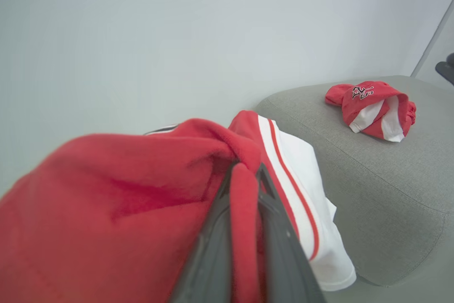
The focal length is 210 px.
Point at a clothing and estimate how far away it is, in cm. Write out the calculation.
Pixel: (378, 108)
Endpoints: (364, 132), (376, 81)
Size in the image = √((376 − 364)² + (132 − 81)²) = 52 px
True size ≈ 10.9 cm
Depth = focal length × true size ÷ size in the image = 210 × 10.9 ÷ 52 = 44.0 cm
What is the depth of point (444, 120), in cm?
57.3
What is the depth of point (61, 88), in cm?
36.6
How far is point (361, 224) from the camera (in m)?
0.423
